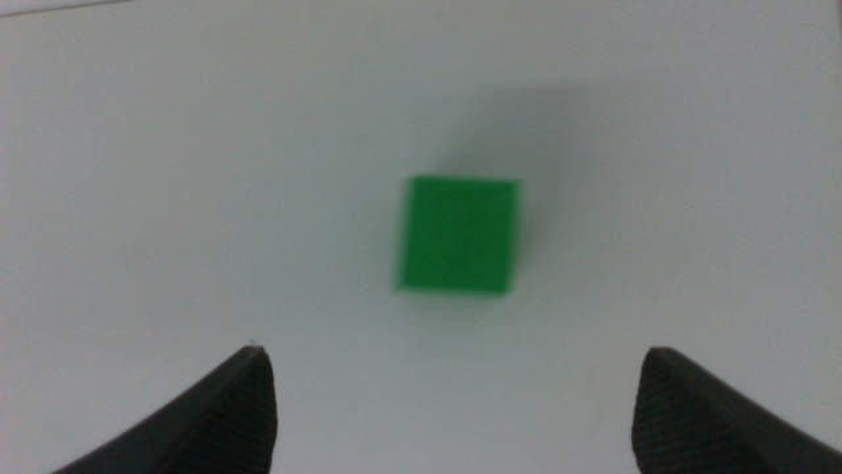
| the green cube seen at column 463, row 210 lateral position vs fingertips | 0.011 metres right. |
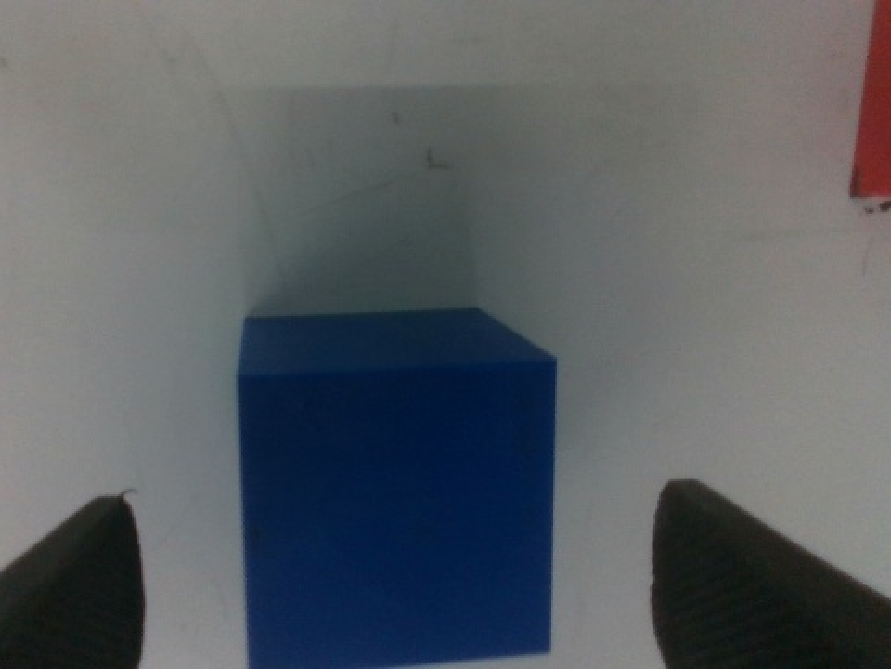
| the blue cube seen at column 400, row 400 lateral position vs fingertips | 0.001 metres right. |
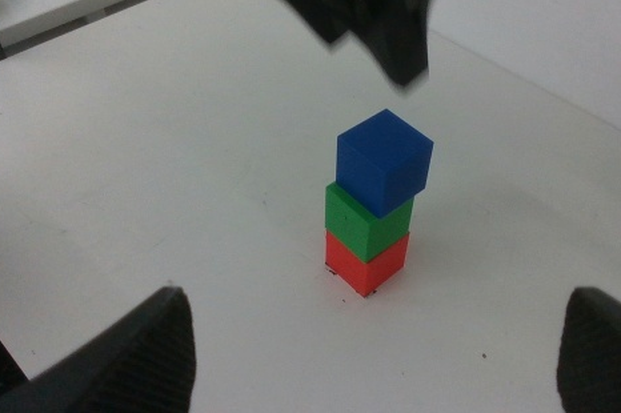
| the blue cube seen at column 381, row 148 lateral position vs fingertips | 0.017 metres right. |
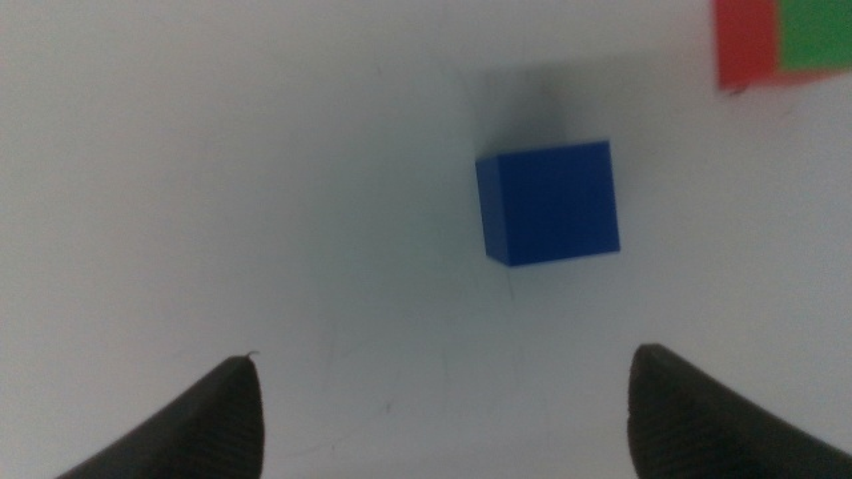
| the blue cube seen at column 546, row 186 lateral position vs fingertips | 0.048 metres right. |
